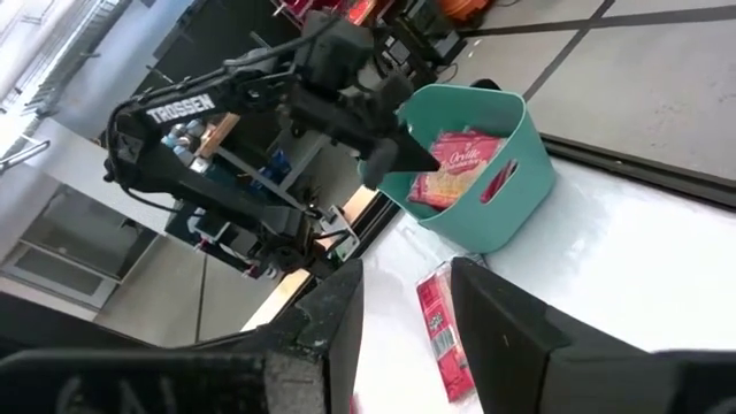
Prompt: How far is the spot at (274, 208) from where the picture was taken?
Response: About 0.6 m

Prompt: Please determine how far apart the spot at (25, 221) and the spot at (274, 208) are.
Response: About 5.2 m

Prompt: Checking: how far is the spot at (25, 221) from my camera right now?
Response: About 4.2 m

Prompt: distance camera the spot at (591, 140)
Response: About 1.5 m

Prompt: Please estimate how far the spot at (378, 289) lies from the spot at (611, 68).
Response: About 1.7 m

Prompt: From where this photo was taken, how far away is the spot at (378, 289)?
Response: About 0.6 m

Prompt: The spot at (611, 68) closer than 0.8 m to the lens?
Response: No

Prompt: What distance is the spot at (59, 33) from the camera at?
Response: About 3.7 m

